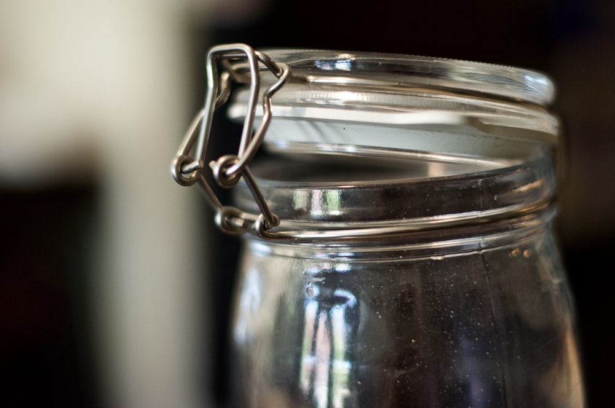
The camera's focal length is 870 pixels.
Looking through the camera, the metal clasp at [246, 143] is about 234 millimetres away.
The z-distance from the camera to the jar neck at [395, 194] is 247 millimetres.
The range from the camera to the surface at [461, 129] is 257 millimetres.
